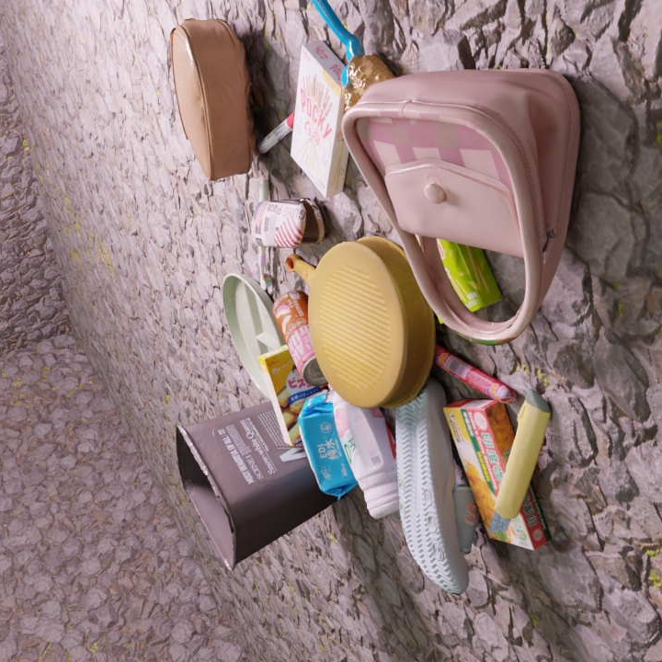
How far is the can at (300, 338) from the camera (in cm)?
113.2
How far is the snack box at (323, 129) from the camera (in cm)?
94.3
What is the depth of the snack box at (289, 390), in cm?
122.9
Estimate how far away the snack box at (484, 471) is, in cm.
88.0
